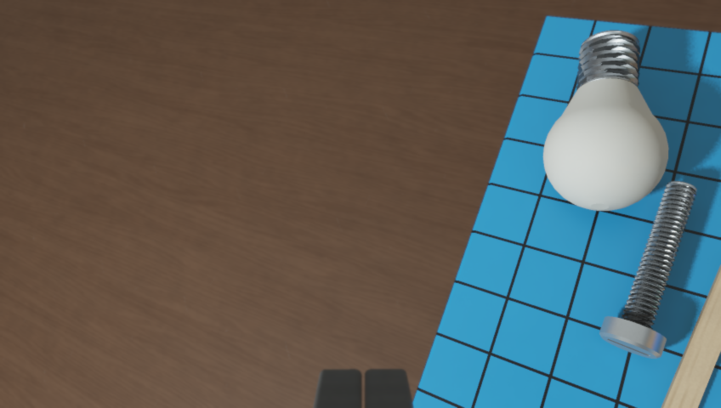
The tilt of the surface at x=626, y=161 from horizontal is 36°.
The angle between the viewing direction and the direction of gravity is 28°.
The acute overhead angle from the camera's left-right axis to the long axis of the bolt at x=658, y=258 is 64°.
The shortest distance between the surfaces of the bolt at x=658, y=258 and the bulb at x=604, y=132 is 0.005 m.
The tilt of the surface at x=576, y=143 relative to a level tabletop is 31°.
